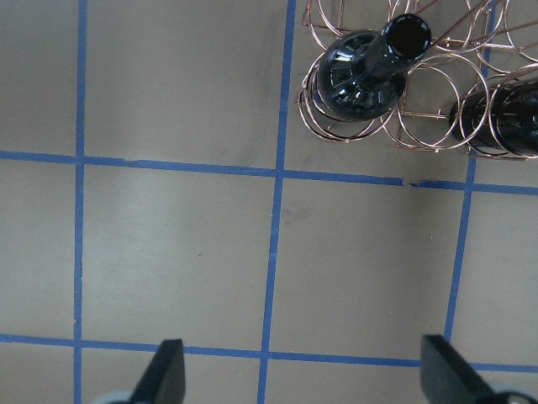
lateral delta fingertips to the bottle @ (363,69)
Right by 2.1in
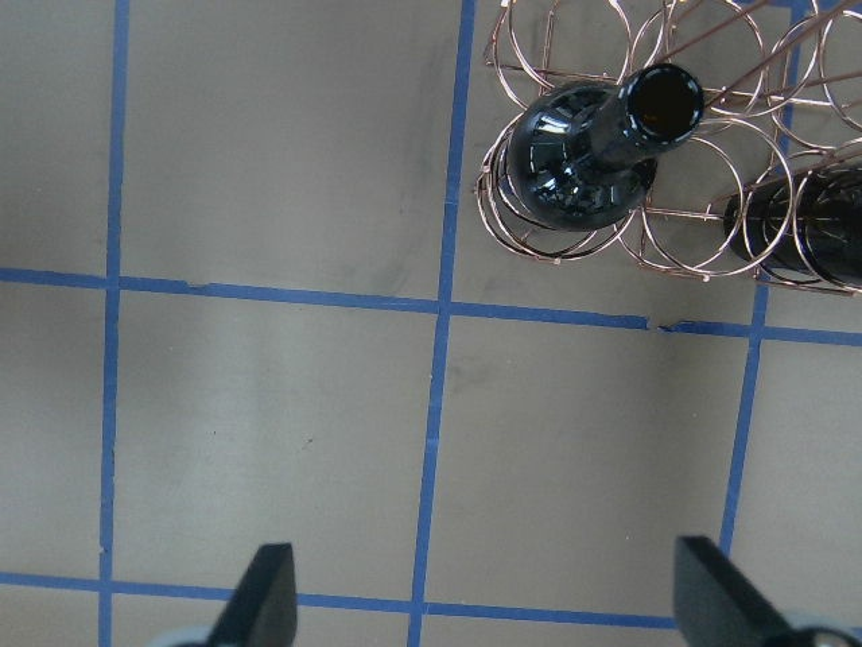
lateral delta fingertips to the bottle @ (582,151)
Right by 2.0in
